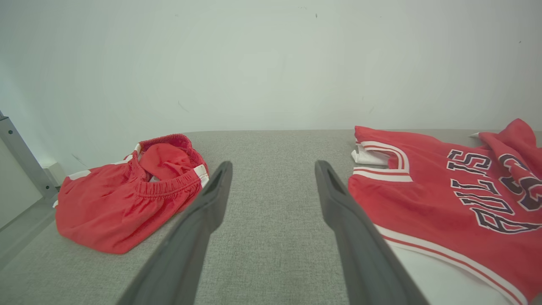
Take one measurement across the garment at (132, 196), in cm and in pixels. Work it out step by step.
Physical size ~ 19.7 cm
Endpoints: (58, 232), (204, 163)
Size in the image = sqrt((204 - 58)**2 + (232 - 163)**2) = 161 px
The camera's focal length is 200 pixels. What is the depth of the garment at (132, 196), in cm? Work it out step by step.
Distance from the camera = focal length * physical size / size in the image = 200 * 19.7 / 161 = 24.5 cm
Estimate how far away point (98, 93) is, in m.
0.611
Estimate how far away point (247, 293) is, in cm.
18.2
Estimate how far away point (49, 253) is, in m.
0.226
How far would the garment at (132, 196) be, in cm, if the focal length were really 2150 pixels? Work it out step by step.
Distance from the camera = focal length * physical size / size in the image = 2150 * 19.7 / 161 = 263.1 cm
